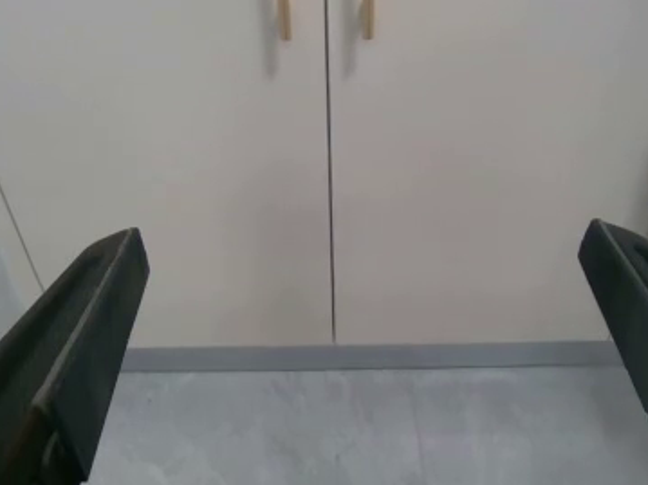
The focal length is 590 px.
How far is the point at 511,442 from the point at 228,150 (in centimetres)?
59.3

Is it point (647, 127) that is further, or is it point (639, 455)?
point (639, 455)

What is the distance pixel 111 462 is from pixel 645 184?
32.68 inches

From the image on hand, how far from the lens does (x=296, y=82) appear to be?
0.640 meters

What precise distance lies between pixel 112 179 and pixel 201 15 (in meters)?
0.230

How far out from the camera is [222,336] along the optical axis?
0.873m

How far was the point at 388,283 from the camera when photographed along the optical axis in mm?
813

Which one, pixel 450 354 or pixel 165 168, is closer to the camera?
pixel 165 168

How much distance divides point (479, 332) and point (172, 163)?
1.631 ft

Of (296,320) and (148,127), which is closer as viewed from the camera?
(148,127)

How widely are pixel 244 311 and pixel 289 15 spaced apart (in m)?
0.421

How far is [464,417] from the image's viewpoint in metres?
0.911

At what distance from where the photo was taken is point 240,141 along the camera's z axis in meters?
0.682

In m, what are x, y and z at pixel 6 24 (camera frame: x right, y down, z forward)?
(-0.324, -0.222, 0.605)

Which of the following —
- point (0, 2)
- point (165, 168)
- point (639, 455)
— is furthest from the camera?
point (639, 455)

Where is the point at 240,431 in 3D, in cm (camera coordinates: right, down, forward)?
(-13.0, 29.7, 90.6)

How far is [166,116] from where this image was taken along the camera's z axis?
2.178 ft

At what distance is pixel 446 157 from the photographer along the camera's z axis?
0.693 m

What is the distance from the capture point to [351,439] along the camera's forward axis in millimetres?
885

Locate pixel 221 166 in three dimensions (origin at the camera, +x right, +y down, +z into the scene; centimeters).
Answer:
(-12.2, -8.9, 70.1)

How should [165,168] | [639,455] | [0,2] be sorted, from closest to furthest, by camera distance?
[0,2], [165,168], [639,455]

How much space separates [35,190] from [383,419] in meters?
0.596

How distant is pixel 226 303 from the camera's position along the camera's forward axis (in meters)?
0.834
